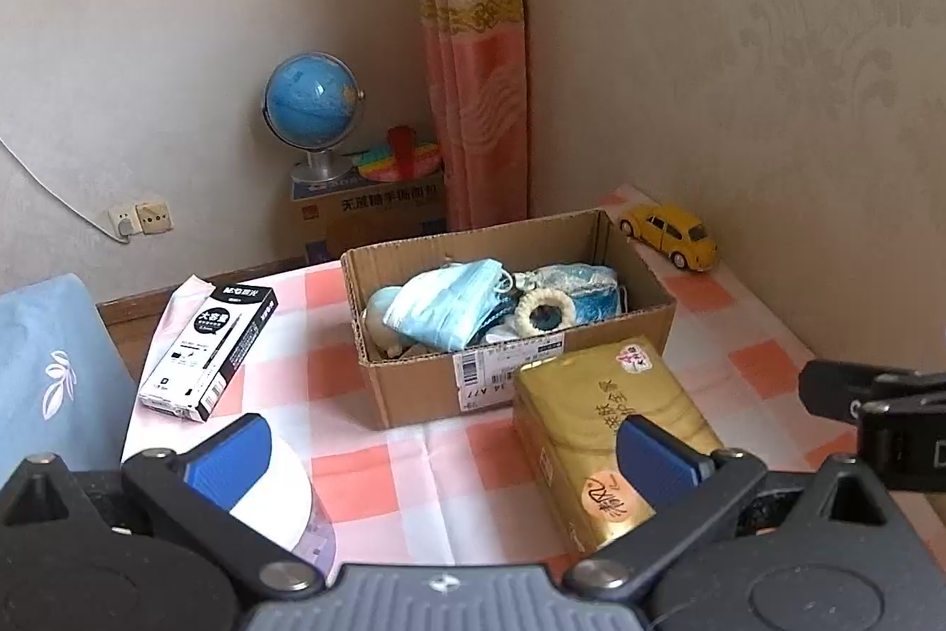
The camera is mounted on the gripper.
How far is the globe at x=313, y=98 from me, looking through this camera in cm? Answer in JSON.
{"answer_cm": 100.5}
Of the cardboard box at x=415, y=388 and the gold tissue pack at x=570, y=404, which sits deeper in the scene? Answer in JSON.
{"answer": "cardboard box"}
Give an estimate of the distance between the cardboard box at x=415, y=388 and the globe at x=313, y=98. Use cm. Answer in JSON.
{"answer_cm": 83.9}
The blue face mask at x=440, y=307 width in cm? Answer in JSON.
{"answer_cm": 6.0}
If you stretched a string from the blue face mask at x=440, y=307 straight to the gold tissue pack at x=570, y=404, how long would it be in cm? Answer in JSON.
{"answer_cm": 10.4}
